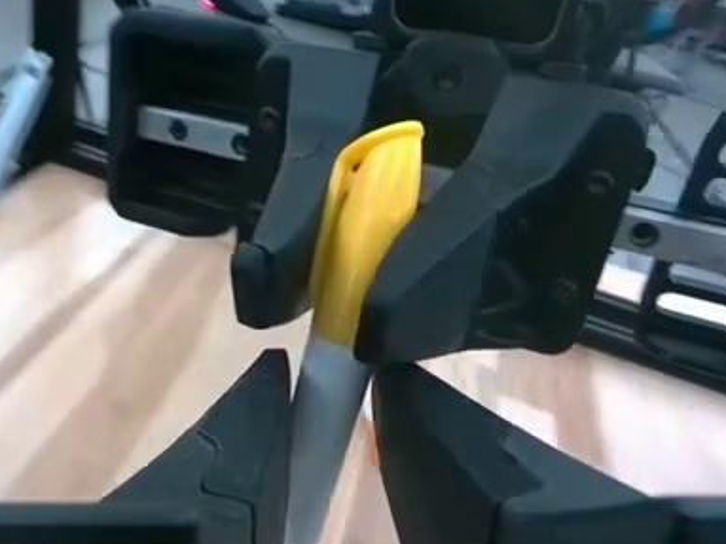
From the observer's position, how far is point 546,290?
0.156m

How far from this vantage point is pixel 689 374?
1.924 ft

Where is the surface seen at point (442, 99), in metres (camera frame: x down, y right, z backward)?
(-0.040, 0.018, -0.148)

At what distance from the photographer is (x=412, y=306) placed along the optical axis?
3.96 inches

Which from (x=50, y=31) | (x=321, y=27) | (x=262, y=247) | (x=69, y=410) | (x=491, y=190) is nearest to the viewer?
(x=262, y=247)

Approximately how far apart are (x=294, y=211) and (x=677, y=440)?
1.610 ft

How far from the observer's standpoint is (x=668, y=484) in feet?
1.517

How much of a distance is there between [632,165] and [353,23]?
95.9 centimetres

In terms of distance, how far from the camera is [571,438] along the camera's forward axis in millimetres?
472

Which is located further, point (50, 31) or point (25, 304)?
point (50, 31)

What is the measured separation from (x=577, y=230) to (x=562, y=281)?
1.3 centimetres

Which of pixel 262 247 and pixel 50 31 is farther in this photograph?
pixel 50 31

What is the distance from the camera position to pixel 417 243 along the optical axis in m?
0.105

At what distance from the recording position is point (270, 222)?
0.329 ft

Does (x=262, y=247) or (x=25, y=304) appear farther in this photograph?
(x=25, y=304)

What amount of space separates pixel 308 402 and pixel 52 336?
36.0 cm

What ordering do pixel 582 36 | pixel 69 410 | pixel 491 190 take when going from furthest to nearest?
pixel 69 410, pixel 582 36, pixel 491 190

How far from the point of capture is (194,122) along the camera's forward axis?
0.160 meters

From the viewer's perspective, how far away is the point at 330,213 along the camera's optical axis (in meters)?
0.106

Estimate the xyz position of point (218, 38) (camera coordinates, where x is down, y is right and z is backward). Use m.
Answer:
(-0.059, -0.037, -0.152)

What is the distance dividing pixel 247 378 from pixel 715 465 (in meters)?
0.504

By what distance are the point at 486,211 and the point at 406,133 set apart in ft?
0.065

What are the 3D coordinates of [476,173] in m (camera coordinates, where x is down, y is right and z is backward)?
(-0.019, 0.021, -0.121)
